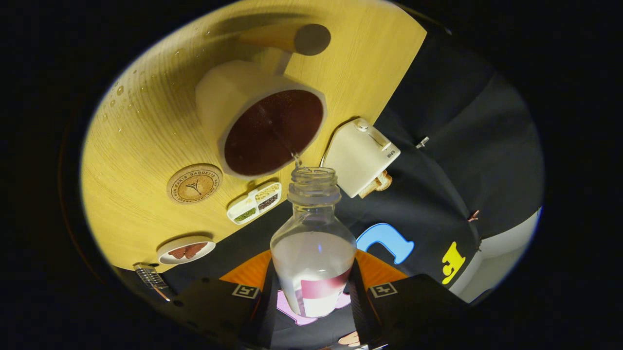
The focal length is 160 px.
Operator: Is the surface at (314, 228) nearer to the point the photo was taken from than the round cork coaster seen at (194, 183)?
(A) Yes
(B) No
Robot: A
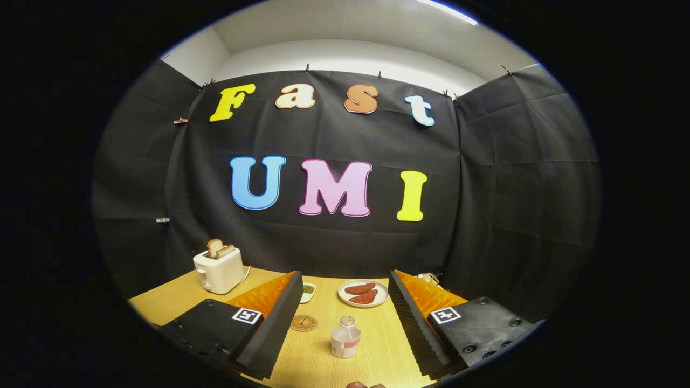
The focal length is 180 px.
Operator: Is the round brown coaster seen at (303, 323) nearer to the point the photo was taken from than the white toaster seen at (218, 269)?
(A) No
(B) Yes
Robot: B
